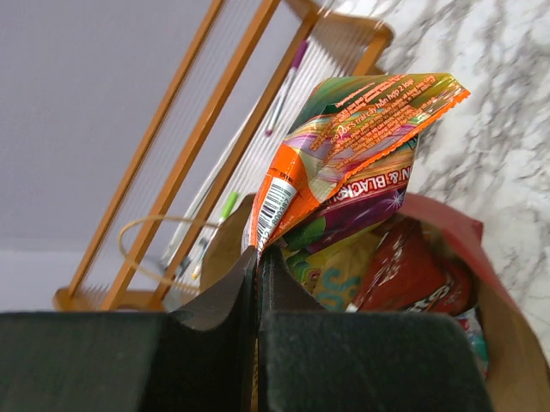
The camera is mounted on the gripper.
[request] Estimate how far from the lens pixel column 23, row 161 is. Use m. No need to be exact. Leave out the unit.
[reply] 0.52
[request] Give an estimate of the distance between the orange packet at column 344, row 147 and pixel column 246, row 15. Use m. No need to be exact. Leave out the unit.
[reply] 0.33
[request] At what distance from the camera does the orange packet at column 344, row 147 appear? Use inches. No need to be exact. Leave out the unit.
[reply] 5
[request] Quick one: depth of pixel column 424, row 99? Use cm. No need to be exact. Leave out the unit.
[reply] 13
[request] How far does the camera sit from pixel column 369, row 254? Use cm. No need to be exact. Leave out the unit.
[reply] 30
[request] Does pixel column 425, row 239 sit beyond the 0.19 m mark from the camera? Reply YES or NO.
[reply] YES
